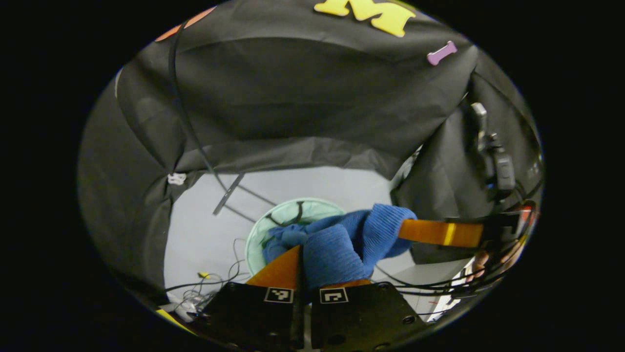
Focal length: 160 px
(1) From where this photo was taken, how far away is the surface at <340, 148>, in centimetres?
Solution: I'd estimate 71.3 cm.
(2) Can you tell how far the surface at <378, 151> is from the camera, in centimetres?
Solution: I'd say 72.1 cm.
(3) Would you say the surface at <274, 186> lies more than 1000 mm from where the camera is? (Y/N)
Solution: N.
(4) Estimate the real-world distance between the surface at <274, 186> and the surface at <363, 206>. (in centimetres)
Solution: It comes to 37.9 cm.
